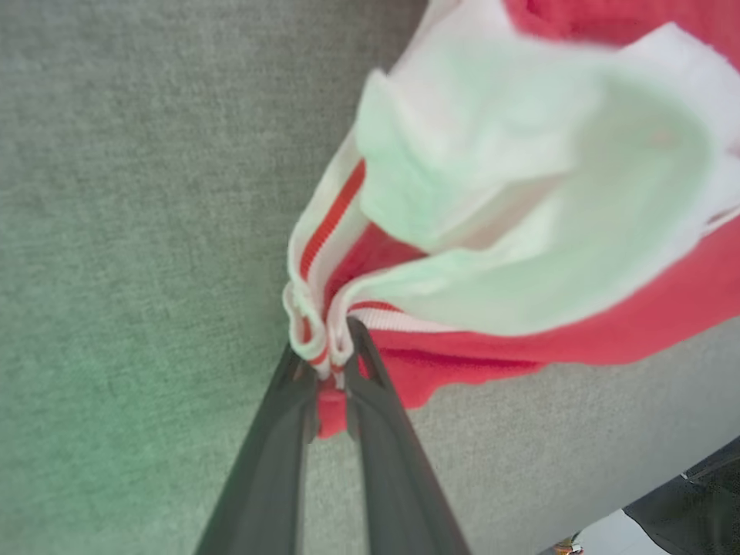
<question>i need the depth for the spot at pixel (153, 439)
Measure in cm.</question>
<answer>8.9cm</answer>
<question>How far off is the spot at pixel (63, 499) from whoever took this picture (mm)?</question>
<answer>84mm</answer>
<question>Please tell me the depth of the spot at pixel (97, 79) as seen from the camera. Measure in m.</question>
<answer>0.067m</answer>
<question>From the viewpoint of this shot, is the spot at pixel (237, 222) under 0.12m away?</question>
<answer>Yes</answer>
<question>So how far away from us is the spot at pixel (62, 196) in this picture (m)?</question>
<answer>0.069m</answer>
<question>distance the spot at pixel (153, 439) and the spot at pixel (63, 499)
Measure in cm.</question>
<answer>2.6cm</answer>
